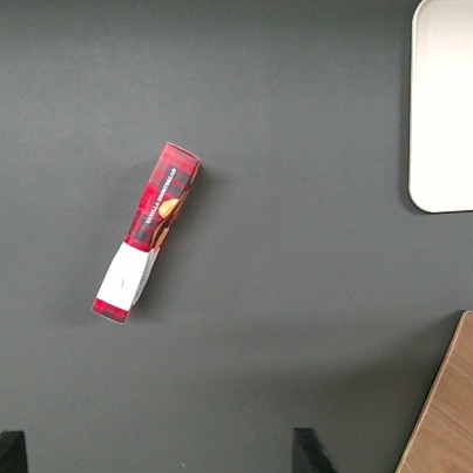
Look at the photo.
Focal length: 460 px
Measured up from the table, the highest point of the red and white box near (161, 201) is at 11 cm.
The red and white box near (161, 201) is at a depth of 50 cm.
